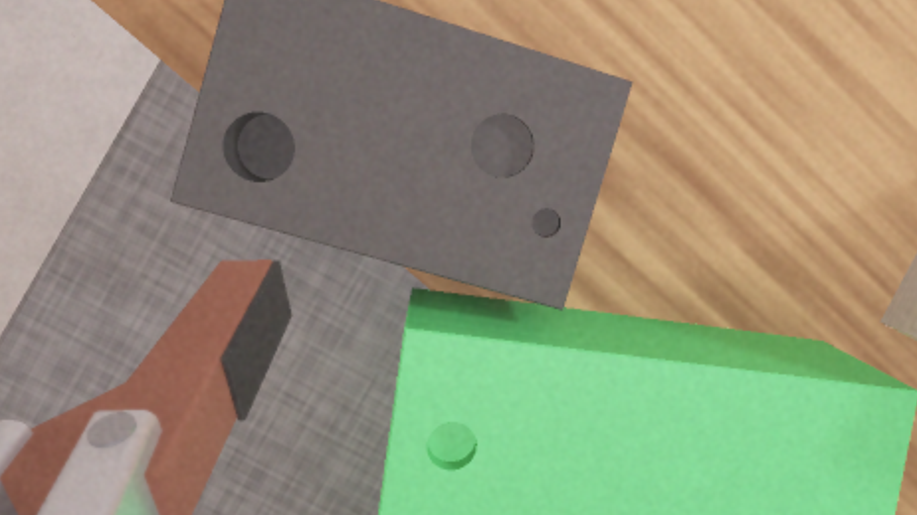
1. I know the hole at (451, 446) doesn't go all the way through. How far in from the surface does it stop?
About 0.5cm.
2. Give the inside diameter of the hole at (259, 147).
About 1.6cm.
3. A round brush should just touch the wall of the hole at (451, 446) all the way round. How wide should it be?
About 1.1cm.
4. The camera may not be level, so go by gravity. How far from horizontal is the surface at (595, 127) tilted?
About 0°.
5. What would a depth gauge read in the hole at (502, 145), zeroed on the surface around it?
About 0.3cm.
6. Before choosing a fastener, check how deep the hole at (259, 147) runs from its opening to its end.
About 1.3cm.
